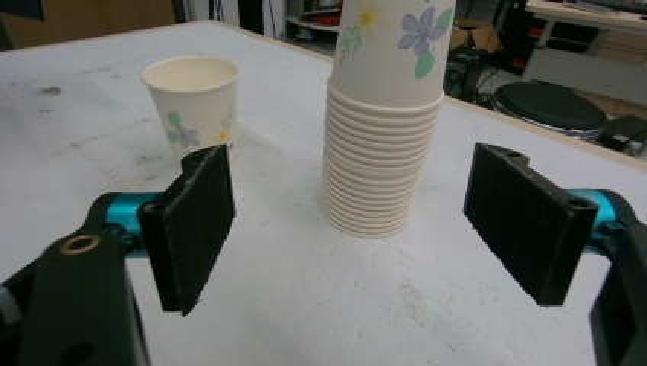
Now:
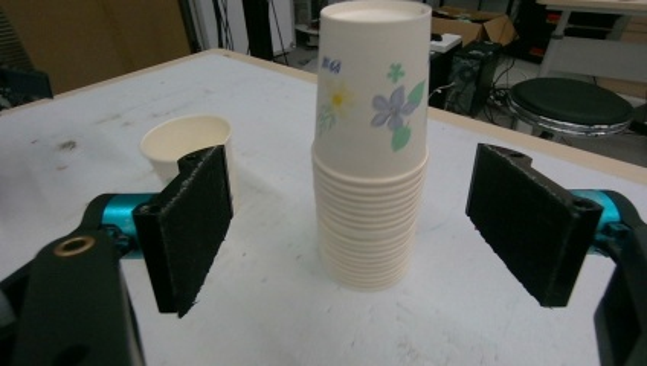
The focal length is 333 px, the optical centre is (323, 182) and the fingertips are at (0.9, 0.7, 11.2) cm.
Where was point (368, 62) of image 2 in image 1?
out of view
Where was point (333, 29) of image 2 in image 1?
out of view
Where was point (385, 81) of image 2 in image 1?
[417, 0]
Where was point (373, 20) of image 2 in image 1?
out of view
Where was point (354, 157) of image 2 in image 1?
[376, 82]
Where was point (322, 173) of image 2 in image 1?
[338, 103]
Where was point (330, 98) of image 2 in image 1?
[358, 18]
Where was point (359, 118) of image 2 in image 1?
[386, 38]
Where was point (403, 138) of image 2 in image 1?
[427, 65]
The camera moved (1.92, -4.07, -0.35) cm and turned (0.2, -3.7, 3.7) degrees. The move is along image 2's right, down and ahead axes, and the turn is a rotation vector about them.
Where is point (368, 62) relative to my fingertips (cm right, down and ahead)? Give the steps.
Match in image 1: out of view, so can't triangulate
Depth ≈ 14.9 cm
Right of the camera = (x - centre x) · depth / focal length = (368 - 323) · 14.9 / 333 = 2.0 cm
Down from the camera = (y - centre y) · depth / focal length = (62 - 182) · 14.9 / 333 = -5.4 cm
Offset = (right, down, depth) - fingertips = (2.0, -5.4, 14.9) - (0.9, 0.7, 11.2) = (1.1, -6.1, 3.7) cm
Would closing now pinch that exact spot? no
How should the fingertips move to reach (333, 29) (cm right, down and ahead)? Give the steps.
Match in image 1: out of view, so can't triangulate
Depth ≈ 15.1 cm
Right of the camera = (x - centre x) · depth / focal length = (333 - 323) · 15.1 / 333 = 0.5 cm
Down from the camera = (y - centre y) · depth / focal length = (29 - 182) · 15.1 / 333 = -6.9 cm
Offset = (right, down, depth) - fingertips = (0.5, -6.9, 15.1) - (0.9, 0.7, 11.2) = (-0.4, -7.6, 3.9) cm
Would closing now pinch that exact spot? no
